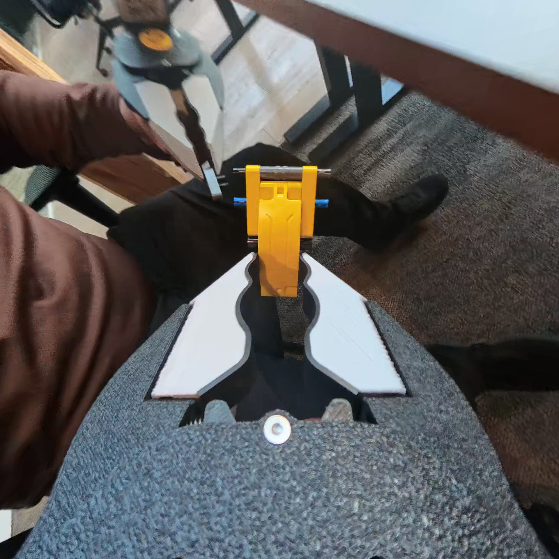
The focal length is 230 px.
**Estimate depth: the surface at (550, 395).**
53.7 centimetres

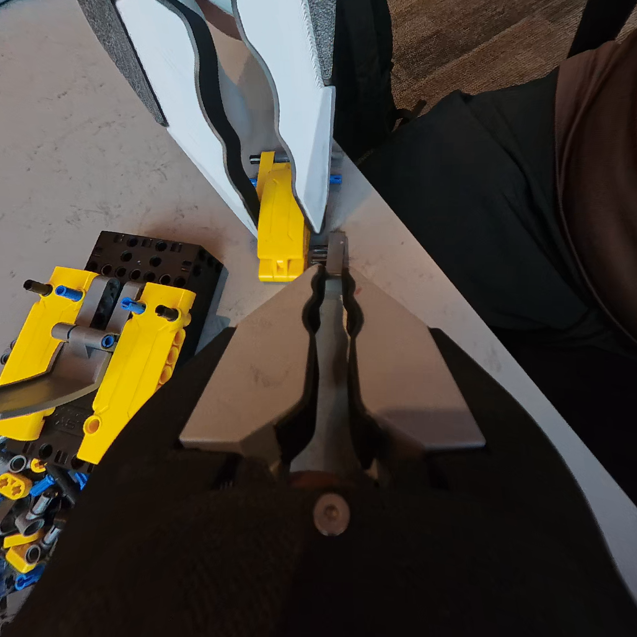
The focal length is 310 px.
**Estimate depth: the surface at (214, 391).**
7.8 centimetres

